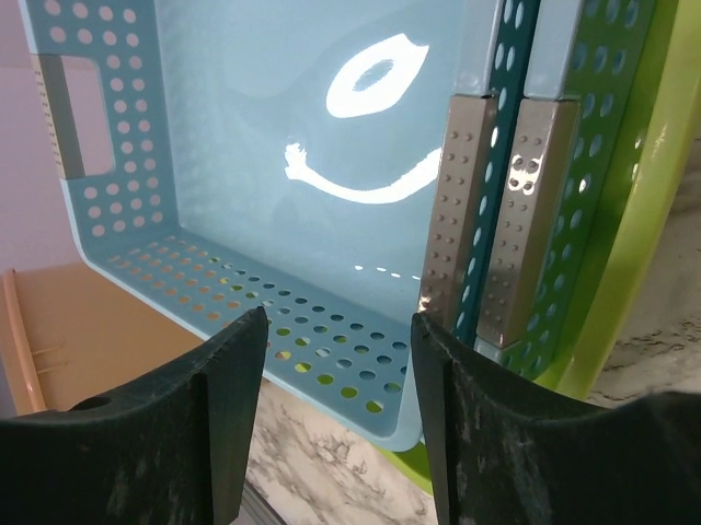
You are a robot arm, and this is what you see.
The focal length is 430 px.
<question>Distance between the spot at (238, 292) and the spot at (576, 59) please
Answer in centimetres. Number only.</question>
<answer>23</answer>
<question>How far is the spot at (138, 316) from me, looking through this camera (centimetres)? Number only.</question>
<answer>43</answer>
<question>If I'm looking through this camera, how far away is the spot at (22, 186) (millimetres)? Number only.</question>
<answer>612</answer>
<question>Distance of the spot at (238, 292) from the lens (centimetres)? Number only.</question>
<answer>28</answer>
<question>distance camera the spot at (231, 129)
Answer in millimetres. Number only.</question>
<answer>301</answer>
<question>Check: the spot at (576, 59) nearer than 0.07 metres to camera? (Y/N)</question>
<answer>N.</answer>
